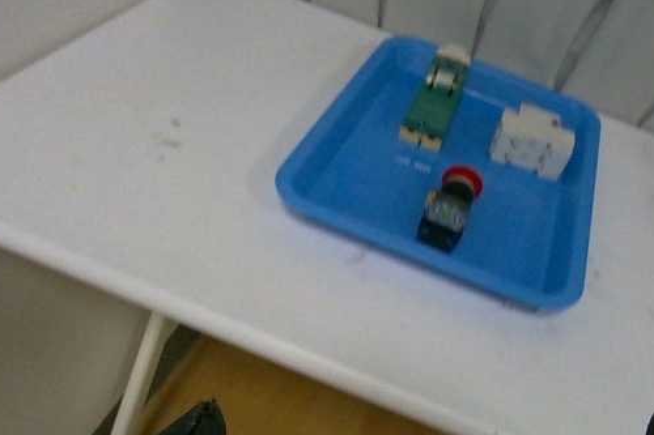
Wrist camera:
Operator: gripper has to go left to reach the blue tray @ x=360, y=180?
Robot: yes
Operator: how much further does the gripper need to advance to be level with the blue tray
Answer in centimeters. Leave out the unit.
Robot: 39.2
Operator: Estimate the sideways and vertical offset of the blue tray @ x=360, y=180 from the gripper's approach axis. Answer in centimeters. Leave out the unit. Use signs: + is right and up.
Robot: (-2.5, -7.9)
